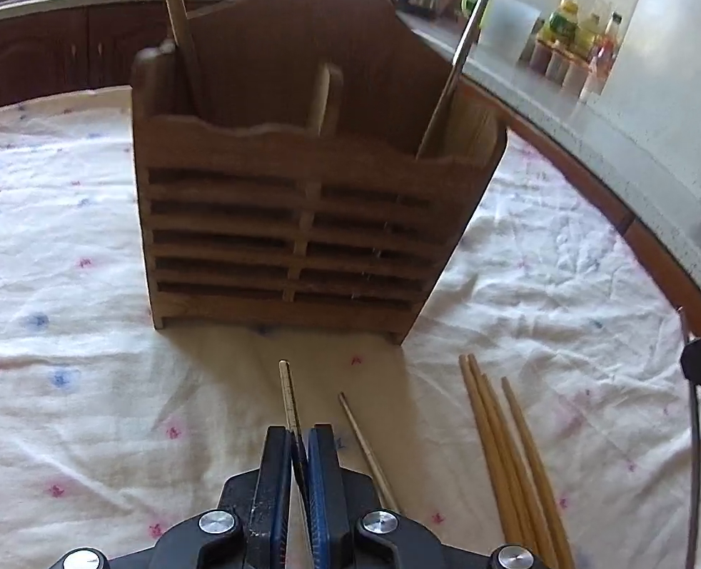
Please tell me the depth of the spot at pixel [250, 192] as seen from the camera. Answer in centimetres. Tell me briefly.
About 17.0 cm from the camera.
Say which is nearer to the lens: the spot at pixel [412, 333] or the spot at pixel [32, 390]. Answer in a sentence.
The spot at pixel [32, 390] is in front.
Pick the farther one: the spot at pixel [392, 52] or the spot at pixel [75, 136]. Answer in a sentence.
It would be the spot at pixel [75, 136].
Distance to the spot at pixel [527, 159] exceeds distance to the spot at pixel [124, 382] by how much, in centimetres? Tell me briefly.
Roughly 34.8 cm farther from the camera.
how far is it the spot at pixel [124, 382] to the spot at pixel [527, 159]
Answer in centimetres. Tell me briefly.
~53.2 cm
